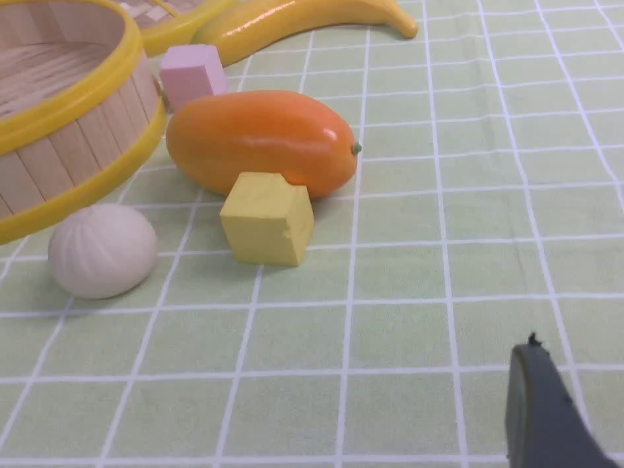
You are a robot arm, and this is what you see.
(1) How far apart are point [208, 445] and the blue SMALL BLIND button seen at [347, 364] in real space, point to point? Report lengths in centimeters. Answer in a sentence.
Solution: I can't spot any blue SMALL BLIND button.
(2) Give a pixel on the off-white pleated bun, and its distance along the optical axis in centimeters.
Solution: [102, 251], 32 cm
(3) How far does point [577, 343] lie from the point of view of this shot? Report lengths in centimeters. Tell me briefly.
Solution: Around 27 cm.
